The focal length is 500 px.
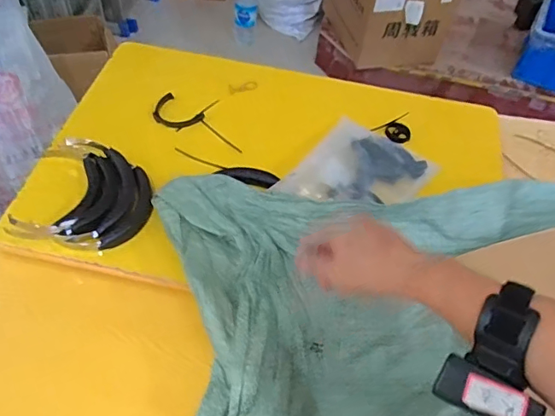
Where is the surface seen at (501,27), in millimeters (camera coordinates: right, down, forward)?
(928, -747, 2053)

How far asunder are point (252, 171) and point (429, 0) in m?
1.23

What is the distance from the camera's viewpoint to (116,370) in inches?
19.64

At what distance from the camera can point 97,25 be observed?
1624 mm

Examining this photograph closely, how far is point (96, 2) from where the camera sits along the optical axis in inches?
72.11

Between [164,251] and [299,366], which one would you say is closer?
[299,366]

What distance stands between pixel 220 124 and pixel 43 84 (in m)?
0.82

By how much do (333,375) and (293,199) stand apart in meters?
0.18

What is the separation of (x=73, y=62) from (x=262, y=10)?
894 millimetres

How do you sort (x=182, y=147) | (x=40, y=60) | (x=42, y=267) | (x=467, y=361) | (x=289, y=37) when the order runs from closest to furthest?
(x=467, y=361)
(x=42, y=267)
(x=182, y=147)
(x=40, y=60)
(x=289, y=37)

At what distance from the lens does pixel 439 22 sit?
163.2 centimetres

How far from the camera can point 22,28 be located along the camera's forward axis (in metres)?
1.24

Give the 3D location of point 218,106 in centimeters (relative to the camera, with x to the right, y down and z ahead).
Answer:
(-8.2, -14.1, 68.5)

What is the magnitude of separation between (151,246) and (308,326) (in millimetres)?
193

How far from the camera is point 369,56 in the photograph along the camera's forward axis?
1705 millimetres

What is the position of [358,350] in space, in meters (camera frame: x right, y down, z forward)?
(0.084, 0.148, 0.514)

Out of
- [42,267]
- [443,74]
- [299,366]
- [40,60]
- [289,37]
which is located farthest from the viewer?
[289,37]

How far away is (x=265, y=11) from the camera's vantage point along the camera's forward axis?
2038 millimetres

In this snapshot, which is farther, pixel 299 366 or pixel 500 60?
pixel 500 60

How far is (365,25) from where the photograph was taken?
1.63m

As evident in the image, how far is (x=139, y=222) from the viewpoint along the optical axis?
0.57 m

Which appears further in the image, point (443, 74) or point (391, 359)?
point (443, 74)

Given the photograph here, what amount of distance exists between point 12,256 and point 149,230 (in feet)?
0.50
